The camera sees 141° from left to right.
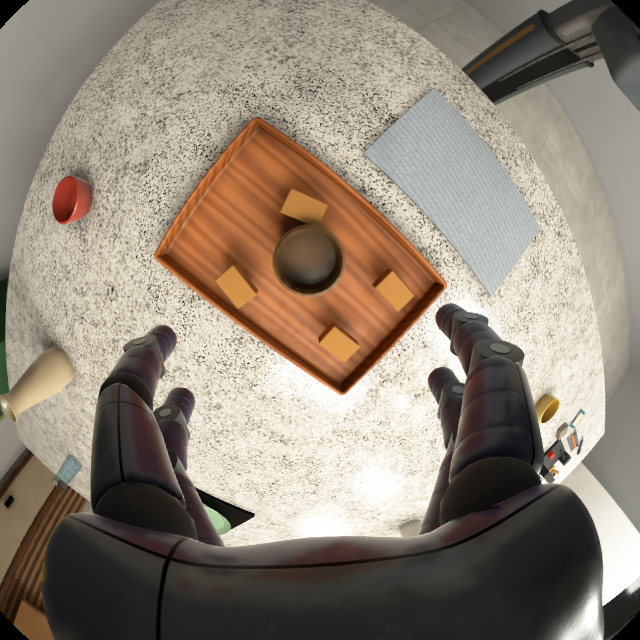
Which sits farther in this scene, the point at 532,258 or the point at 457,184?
the point at 532,258

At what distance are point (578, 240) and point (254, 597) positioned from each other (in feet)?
8.892

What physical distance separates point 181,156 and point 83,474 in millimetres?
1294

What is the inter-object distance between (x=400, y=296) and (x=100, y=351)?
684 mm

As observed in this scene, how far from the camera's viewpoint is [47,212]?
1.133 feet

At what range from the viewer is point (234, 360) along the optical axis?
50.5 centimetres

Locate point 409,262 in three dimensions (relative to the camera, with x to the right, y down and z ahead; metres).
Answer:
(0.164, -0.106, 0.452)

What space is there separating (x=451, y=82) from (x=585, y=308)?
77.6 centimetres

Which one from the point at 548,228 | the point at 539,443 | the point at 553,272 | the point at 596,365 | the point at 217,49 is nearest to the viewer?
the point at 539,443

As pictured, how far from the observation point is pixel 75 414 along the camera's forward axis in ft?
1.781

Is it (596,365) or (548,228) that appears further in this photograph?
(596,365)

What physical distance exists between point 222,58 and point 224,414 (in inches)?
30.21

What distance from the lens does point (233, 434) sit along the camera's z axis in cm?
57.4

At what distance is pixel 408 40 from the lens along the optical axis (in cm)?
29.1

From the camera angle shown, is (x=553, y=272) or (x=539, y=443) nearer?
(x=539, y=443)

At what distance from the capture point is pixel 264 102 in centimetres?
34.2

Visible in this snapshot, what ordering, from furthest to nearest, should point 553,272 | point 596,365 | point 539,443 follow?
point 596,365 > point 553,272 > point 539,443

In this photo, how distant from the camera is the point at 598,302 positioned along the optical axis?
1605 mm

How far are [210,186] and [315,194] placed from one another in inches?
7.22

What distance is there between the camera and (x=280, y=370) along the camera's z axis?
1.702ft

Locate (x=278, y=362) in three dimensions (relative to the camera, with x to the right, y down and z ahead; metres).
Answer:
(-0.083, 0.085, 0.512)

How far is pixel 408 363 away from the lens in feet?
1.753

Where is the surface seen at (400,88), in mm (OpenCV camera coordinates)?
(153, -439, 340)
